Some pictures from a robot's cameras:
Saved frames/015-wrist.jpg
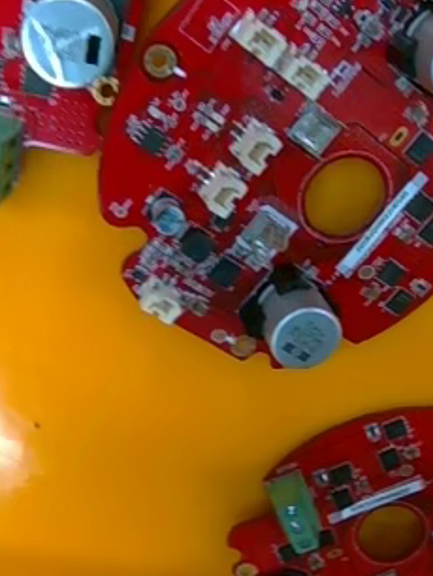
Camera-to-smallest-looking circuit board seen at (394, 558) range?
21.1 cm.

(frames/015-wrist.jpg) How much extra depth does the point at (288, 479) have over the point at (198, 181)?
4.2 cm.

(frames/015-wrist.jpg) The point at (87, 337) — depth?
17.9 cm.

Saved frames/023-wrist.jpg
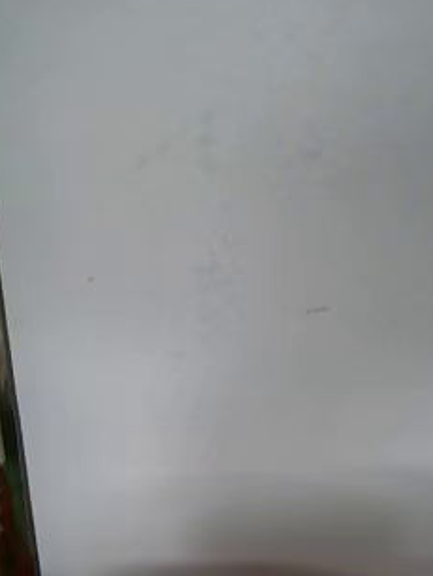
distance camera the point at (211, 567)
12.2 cm.

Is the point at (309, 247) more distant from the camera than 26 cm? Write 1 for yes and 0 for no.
0

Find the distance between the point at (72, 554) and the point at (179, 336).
4.3 cm.

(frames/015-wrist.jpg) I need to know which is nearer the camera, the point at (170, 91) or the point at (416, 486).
The point at (170, 91).

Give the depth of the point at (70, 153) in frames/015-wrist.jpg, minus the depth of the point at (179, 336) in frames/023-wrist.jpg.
5.1 cm.

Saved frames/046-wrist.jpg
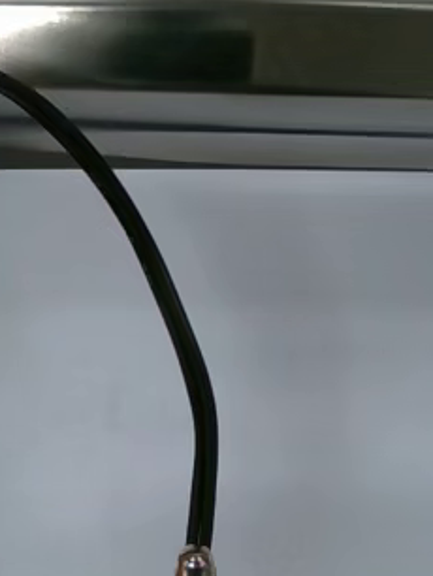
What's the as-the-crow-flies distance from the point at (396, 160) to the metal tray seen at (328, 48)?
3.6 cm.

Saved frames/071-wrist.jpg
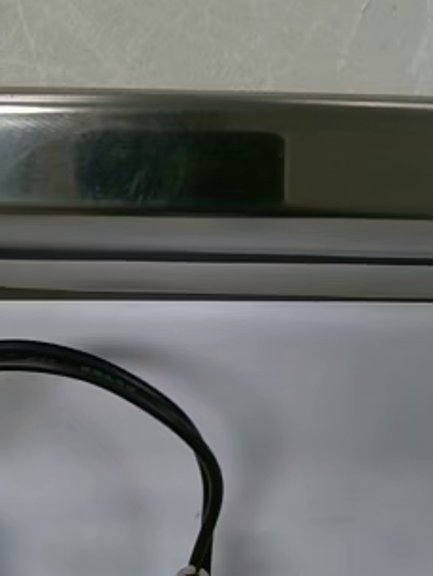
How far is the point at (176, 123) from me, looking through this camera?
7.2 cm.

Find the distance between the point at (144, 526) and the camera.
10.7 cm.

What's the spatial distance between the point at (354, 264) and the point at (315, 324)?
1.2 cm.

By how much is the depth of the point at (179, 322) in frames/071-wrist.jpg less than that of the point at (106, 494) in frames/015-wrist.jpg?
9.5 cm.

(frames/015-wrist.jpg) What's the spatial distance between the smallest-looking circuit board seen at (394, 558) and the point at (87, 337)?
11.0 cm.

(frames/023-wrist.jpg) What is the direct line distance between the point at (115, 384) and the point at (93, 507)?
2.2 cm.

